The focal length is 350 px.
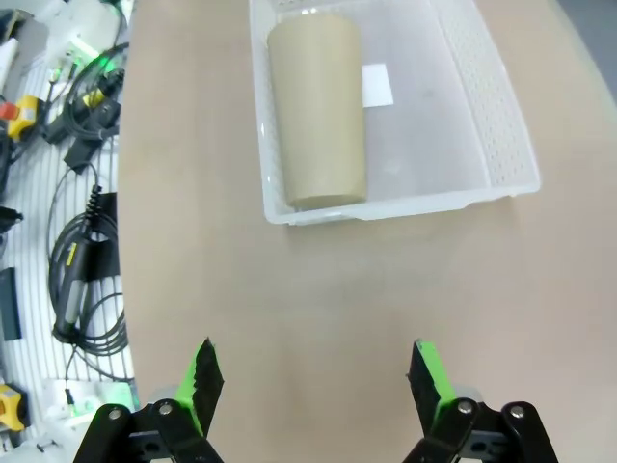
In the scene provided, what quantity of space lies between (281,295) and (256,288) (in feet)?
0.077

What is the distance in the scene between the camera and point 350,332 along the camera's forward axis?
30.0 cm

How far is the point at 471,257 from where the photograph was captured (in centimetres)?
29.3

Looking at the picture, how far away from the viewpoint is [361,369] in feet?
0.966

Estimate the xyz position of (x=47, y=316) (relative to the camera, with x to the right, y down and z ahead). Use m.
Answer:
(-0.485, 0.135, 0.512)

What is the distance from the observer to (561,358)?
0.266 meters

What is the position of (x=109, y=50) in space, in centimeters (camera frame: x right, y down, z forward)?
(-40.1, -38.7, 54.7)

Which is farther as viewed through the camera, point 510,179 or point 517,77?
point 517,77

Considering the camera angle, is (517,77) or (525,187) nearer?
(525,187)

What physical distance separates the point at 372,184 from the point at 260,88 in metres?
0.131

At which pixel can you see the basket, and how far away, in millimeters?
(482, 126), 306 millimeters

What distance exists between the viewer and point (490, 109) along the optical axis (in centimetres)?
29.2

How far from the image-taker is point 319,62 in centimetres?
24.6

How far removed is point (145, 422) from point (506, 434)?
10.2 cm

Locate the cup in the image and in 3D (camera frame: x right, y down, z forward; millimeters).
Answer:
(317,108), at (6, -101, 249)

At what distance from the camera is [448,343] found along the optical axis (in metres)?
0.286

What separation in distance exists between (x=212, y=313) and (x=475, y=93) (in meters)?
0.344

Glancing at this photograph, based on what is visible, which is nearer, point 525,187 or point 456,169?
point 525,187

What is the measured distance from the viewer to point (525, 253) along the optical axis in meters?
0.286
